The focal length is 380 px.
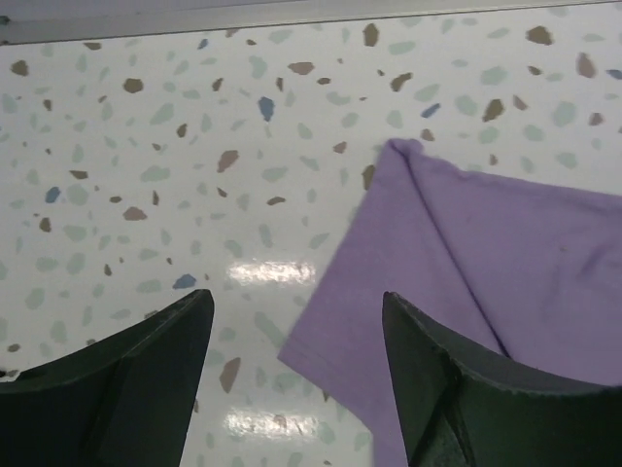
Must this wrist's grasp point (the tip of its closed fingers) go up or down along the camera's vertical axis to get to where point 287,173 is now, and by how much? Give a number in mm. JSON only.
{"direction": "up", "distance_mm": 74}

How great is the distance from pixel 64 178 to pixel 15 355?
0.152 metres

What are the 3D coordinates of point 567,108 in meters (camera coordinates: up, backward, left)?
(0.095, -0.277, -0.185)

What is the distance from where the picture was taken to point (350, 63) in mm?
304

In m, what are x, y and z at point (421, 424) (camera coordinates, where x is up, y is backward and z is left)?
(-0.048, -0.096, -0.027)

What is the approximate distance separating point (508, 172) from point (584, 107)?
74mm

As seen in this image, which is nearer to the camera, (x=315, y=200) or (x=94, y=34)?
(x=315, y=200)

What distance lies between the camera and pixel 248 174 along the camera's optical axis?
0.303 m

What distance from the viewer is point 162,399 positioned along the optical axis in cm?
9.9

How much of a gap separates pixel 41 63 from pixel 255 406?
1.170 ft

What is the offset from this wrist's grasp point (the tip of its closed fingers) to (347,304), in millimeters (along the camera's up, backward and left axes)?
(-25, -132, -30)

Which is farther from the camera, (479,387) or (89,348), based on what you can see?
(89,348)

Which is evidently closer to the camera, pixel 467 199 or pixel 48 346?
pixel 467 199

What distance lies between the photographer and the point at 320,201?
0.959 ft

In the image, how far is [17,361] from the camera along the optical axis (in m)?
0.309

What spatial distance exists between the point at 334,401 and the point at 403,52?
0.893ft

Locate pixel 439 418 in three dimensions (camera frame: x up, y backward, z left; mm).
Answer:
(-40, -83, -27)

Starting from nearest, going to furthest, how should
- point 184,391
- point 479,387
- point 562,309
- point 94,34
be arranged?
point 479,387 < point 184,391 < point 562,309 < point 94,34

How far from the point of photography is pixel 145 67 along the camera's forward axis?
1.076 feet

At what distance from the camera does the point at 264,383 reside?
0.920ft

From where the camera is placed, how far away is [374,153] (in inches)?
11.48

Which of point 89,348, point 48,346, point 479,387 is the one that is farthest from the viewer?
point 48,346

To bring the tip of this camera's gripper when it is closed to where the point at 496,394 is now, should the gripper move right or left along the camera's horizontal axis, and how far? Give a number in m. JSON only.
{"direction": "right", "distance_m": 0.036}

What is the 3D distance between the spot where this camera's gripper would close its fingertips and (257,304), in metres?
0.148

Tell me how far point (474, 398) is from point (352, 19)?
321 millimetres

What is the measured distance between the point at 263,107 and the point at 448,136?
0.148 m

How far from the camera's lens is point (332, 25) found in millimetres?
310
